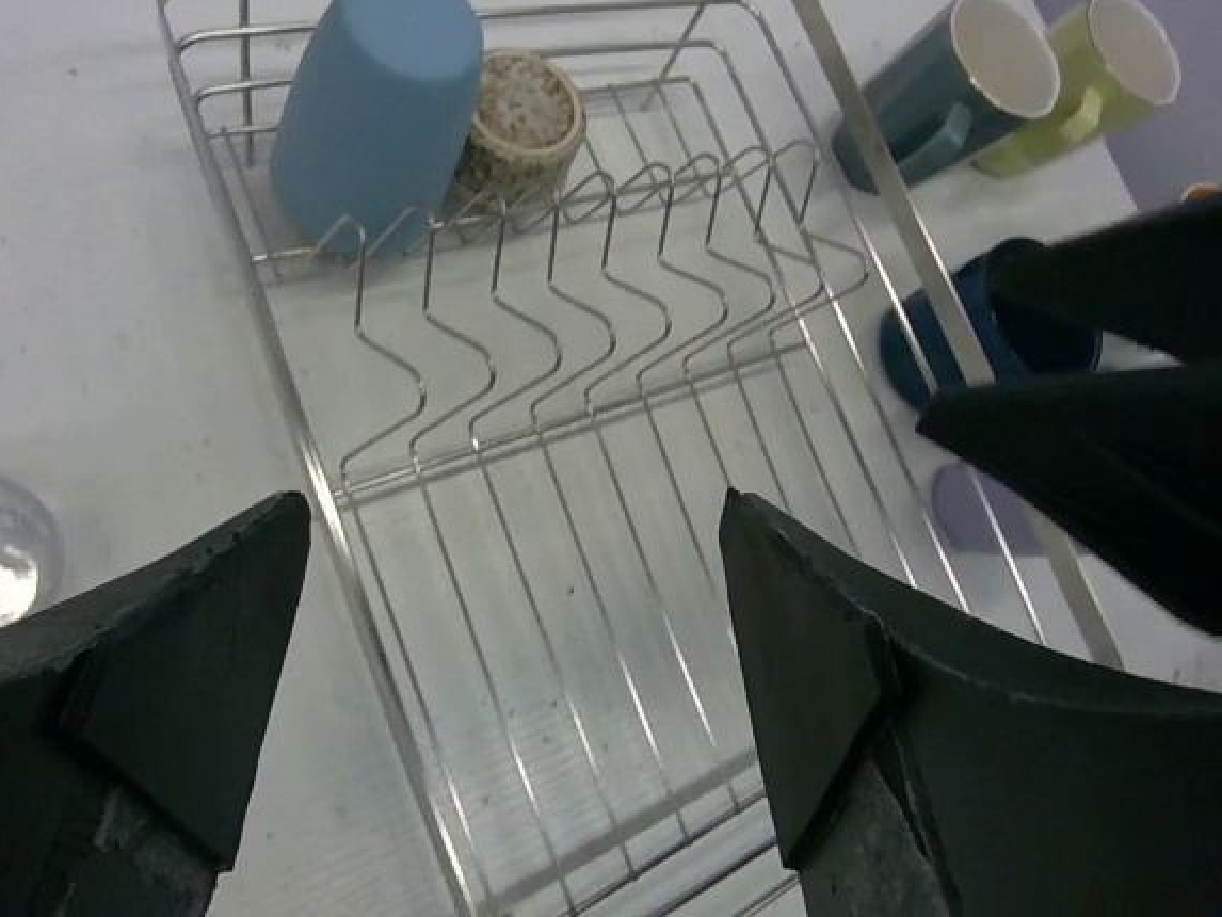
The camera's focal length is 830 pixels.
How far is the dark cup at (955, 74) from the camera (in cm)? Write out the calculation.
Real size ≈ 7.6 cm
Edges: (928, 24), (993, 142)
Size in pixels = √((993 - 928)² + (142 - 24)²) = 135 px
Distance = focal length × real size / size in pixels = 830 × 7.6 / 135 = 46.7 cm
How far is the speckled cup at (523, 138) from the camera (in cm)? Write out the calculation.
Real size ≈ 7.3 cm
Edges: (507, 205), (543, 58)
Size in pixels = √((543 - 507)² + (205 - 58)²) = 151 px
Distance = focal length × real size / size in pixels = 830 × 7.3 / 151 = 40.1 cm
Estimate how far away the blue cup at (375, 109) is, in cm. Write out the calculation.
Real size ≈ 6.6 cm
Edges: (295, 81), (464, 140)
Size in pixels = √((464 - 295)² + (140 - 81)²) = 179 px
Distance = focal length × real size / size in pixels = 830 × 6.6 / 179 = 30.6 cm
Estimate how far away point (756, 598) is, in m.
0.13
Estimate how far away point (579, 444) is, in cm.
42.2
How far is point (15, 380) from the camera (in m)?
0.33
